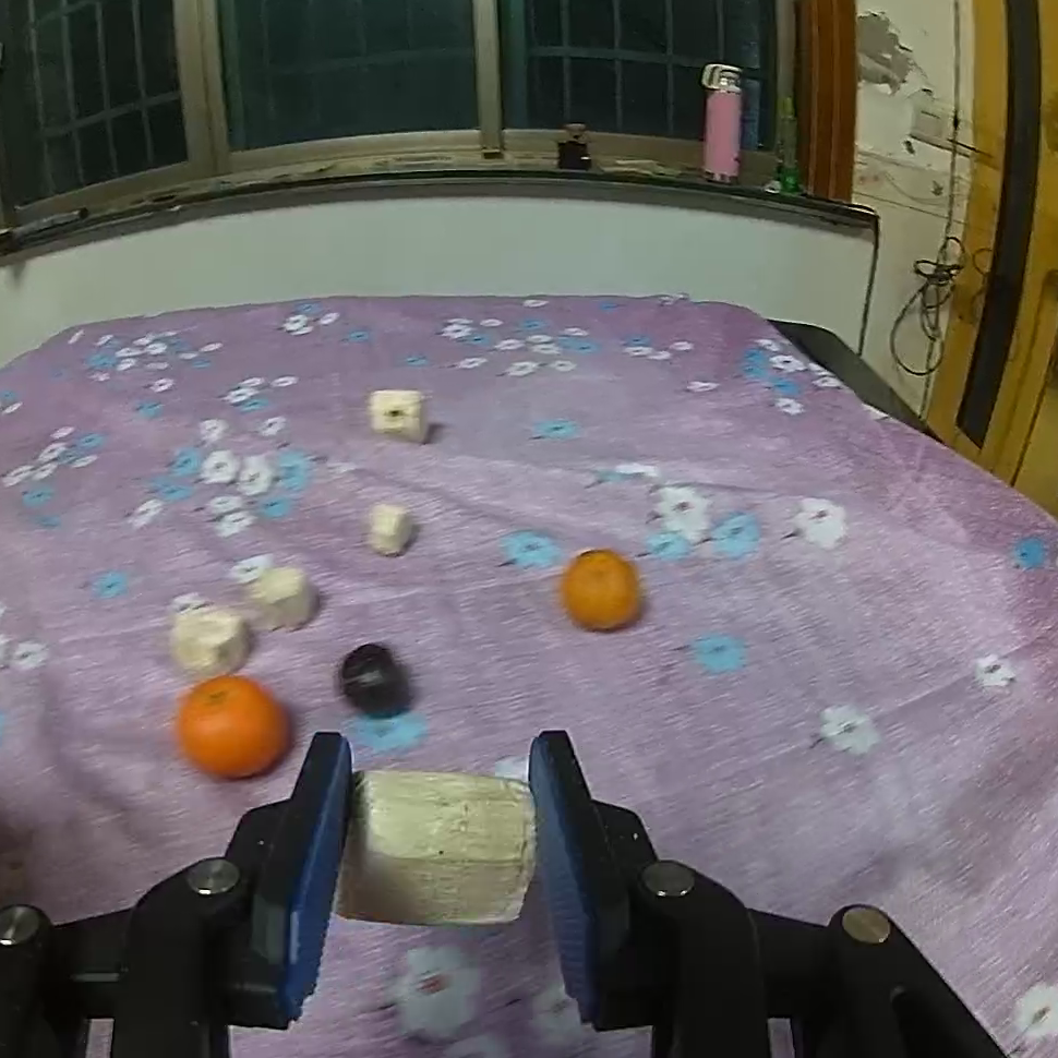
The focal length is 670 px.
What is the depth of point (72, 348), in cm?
57.5
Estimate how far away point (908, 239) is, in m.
0.917
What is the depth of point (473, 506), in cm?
30.7
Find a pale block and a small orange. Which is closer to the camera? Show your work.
Pale block: pixel (433, 846), depth ≈ 10.0 cm
Small orange: pixel (233, 729), depth ≈ 18.9 cm
Compare the depths: 10.0 < 18.9
Answer: pale block
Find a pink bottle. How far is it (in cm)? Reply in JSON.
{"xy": [718, 79], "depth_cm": 83.6}
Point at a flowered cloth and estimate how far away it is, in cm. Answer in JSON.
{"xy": [876, 684], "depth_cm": 20.2}
